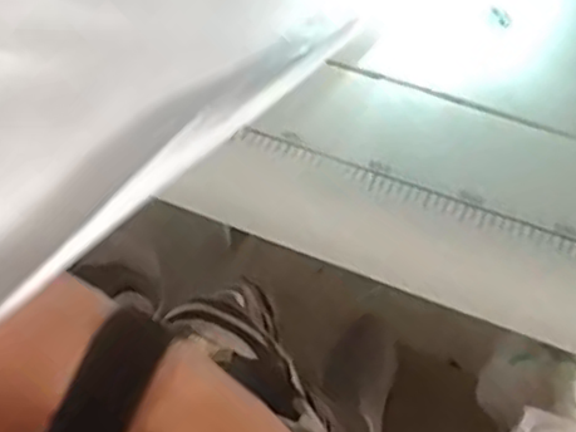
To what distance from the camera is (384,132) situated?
44.2 cm

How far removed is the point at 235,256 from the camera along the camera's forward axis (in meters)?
1.101

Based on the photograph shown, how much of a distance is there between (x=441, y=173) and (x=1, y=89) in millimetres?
237

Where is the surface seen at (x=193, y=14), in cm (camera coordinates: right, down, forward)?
(-4.2, -8.8, 35.6)

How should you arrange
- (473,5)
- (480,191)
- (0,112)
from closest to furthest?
1. (0,112)
2. (480,191)
3. (473,5)

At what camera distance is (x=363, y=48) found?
477mm

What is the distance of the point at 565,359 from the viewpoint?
1.836 feet

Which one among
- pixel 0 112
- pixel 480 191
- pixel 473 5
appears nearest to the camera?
pixel 0 112

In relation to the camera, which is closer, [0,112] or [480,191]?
[0,112]

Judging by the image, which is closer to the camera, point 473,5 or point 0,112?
point 0,112

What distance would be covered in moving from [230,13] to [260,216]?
0.112 meters

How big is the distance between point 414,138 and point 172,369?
9.59 inches

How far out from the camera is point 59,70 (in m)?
0.292

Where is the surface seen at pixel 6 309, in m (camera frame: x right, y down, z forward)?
(-0.083, 0.028, 0.229)

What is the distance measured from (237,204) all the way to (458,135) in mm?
125

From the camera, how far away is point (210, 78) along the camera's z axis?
0.344 meters

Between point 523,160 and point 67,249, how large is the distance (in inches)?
10.59

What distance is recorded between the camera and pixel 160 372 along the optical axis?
235mm

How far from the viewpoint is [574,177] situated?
424mm

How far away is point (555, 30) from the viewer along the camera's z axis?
491mm

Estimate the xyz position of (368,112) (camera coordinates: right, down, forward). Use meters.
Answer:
(0.043, -0.056, 0.448)

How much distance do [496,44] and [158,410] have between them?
0.344 m

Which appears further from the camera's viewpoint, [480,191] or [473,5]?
[473,5]
